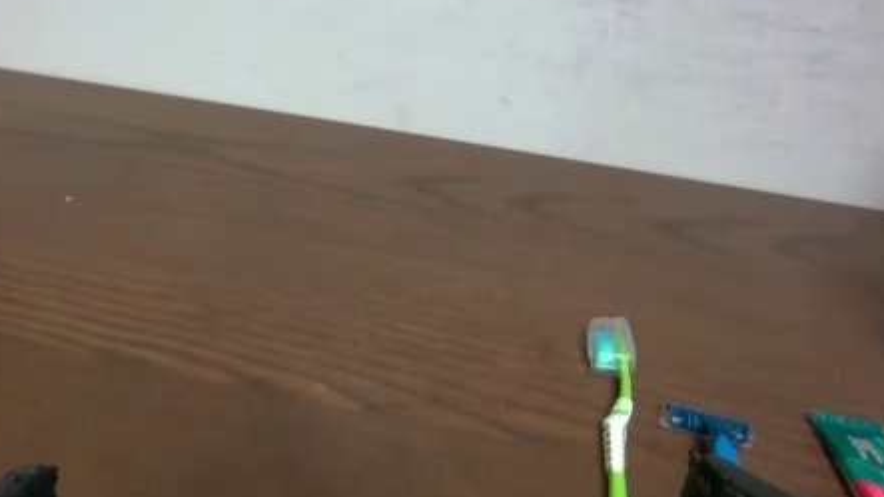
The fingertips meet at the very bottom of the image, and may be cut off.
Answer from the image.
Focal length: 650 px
- Please estimate how far the toothpaste tube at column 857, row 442 lies ahead of the gripper tips along its pointing axis. (in millimeters) Roughly is fine. Answer in JSON.
- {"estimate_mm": 175}
- Please estimate how far the toothbrush at column 613, row 352 lies ahead of the gripper tips along its pointing axis. (in millimeters) Roughly is fine. Answer in JSON.
- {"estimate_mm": 228}
- Left or right of the claw is the toothpaste tube? Answer in JSON.
- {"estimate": "right"}
